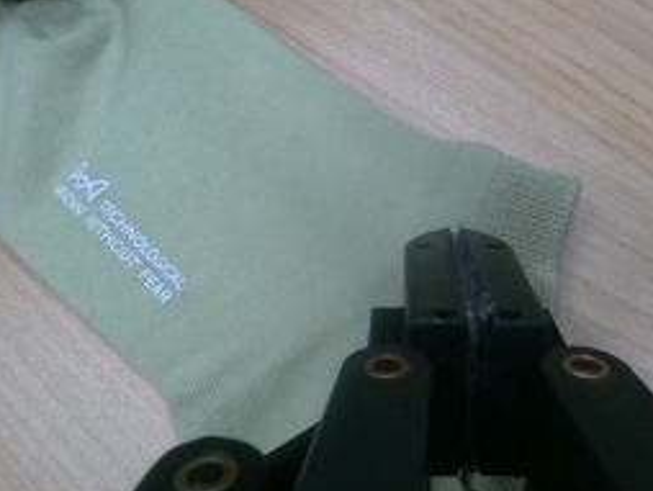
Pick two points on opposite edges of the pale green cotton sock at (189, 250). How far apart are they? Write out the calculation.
Real span ≈ 8.3 cm
Opposite edges: (130, 362), (293, 55)
Apparent span = √((293 − 130)² + (362 − 55)²) = 348 px
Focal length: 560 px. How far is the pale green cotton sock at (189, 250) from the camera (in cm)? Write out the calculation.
Distance from the camera = focal length × real span ÷ apparent span = 560 × 8.3 ÷ 348 = 13.4 cm
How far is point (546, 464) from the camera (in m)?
0.071
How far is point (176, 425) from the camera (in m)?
0.102
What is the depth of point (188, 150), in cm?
13.2
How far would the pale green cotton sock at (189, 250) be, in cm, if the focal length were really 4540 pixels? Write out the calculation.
Distance from the camera = focal length × real span ÷ apparent span = 4540 × 8.3 ÷ 348 = 108.3 cm
